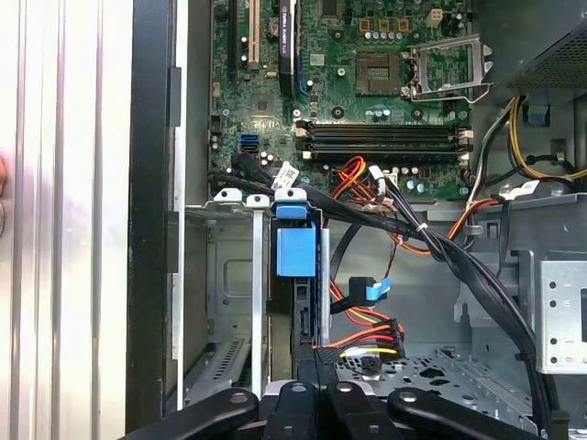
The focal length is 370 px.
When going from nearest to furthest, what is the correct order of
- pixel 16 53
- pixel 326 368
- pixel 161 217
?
pixel 326 368 < pixel 161 217 < pixel 16 53

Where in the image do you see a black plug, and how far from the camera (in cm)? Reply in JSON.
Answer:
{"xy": [371, 366], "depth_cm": 30.9}

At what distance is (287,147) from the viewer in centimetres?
34.1

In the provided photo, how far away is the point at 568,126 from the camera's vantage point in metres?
0.351

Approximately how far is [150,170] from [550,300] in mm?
221

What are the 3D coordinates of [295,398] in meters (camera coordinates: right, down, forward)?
(0.001, 0.052, 0.107)

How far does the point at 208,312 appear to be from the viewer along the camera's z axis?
350mm

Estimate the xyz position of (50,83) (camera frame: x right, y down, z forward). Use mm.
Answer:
(-242, -141, 362)

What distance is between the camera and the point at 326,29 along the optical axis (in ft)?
1.134

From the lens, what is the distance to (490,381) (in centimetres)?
28.1

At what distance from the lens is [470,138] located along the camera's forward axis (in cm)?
34.7

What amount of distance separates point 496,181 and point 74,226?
0.415 m

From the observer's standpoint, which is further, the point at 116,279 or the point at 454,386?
the point at 116,279

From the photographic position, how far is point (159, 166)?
183 mm

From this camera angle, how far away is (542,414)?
0.672 feet

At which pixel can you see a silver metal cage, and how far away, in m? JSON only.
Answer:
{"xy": [230, 276], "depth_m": 0.352}

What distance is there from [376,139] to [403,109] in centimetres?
4.3

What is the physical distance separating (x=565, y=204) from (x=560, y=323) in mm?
74

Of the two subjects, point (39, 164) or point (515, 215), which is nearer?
point (515, 215)
